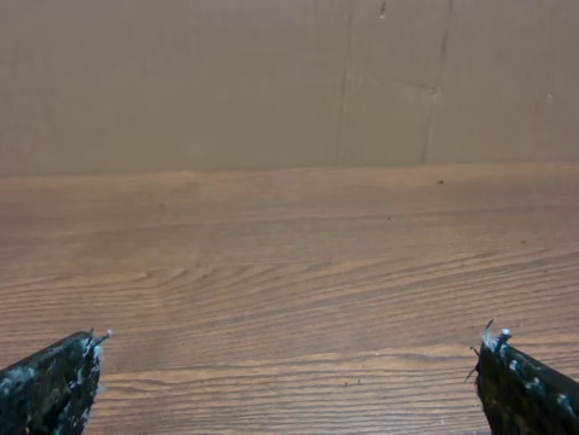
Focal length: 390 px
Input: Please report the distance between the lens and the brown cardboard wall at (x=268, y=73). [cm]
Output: About 55.9 centimeters
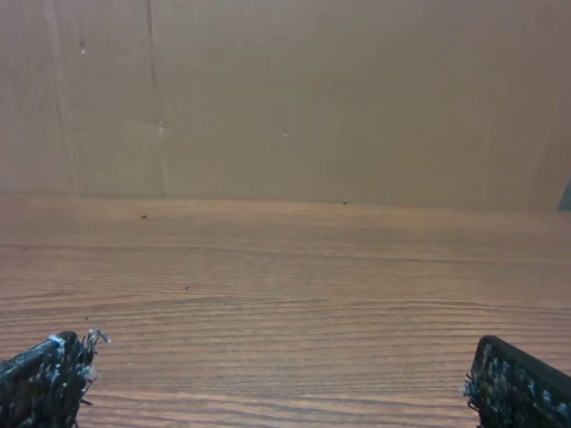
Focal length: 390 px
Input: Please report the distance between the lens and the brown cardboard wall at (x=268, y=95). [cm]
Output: About 57.2 centimeters
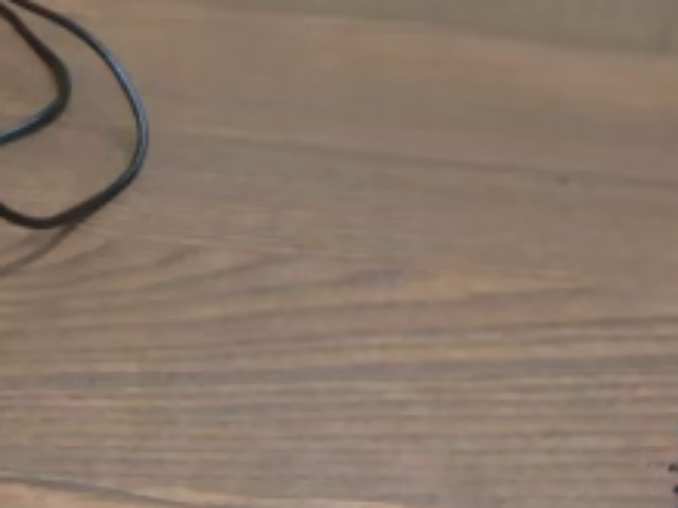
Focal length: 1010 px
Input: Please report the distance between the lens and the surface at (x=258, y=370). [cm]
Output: About 35.4 centimeters
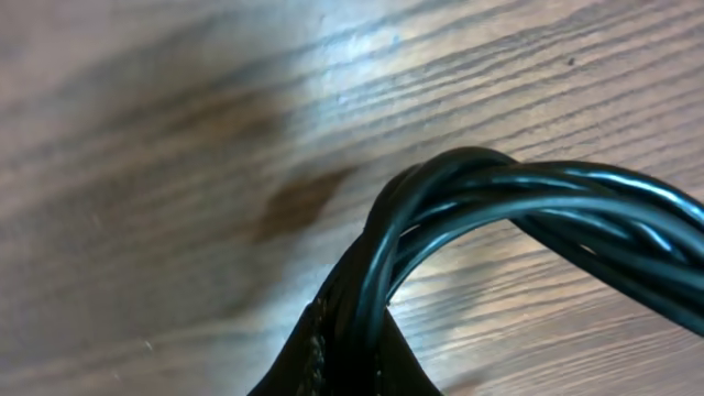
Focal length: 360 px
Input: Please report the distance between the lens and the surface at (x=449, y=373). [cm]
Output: About 19.3 centimeters
